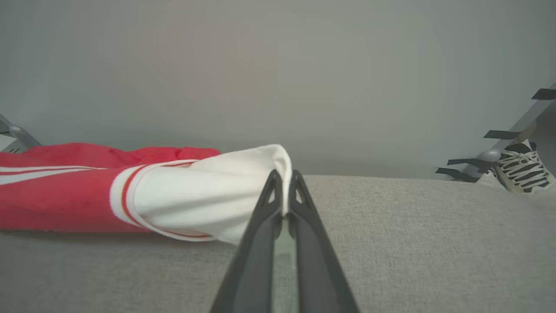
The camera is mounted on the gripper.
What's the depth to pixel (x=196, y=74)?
About 341 millimeters.
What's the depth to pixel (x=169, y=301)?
About 152 millimeters.
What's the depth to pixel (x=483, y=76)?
About 300 millimeters.
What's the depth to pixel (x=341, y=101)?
About 354 millimeters.
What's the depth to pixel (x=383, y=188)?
About 232 millimeters.
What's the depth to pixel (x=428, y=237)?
About 186 millimeters.
